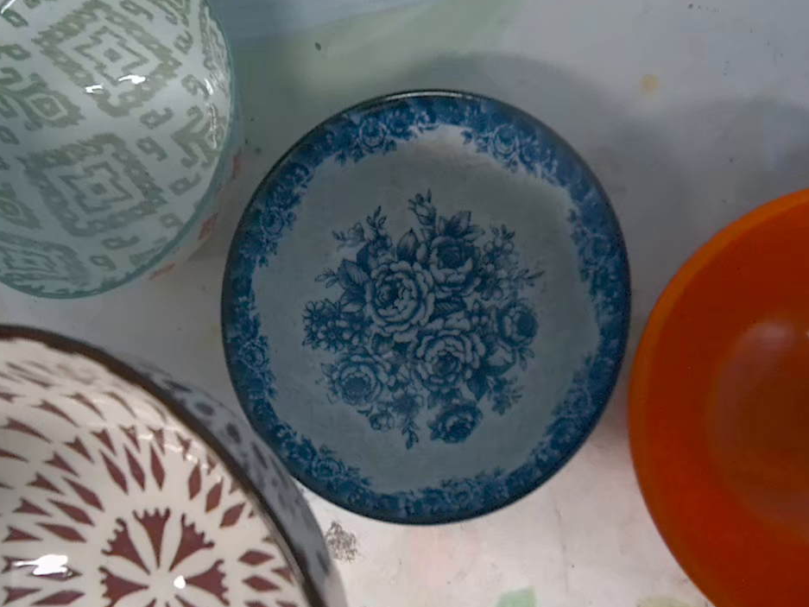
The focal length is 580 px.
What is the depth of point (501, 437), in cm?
18.1
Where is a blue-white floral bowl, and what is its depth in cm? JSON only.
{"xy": [427, 286], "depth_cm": 21.2}
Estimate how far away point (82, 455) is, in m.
0.132
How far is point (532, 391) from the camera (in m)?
0.185
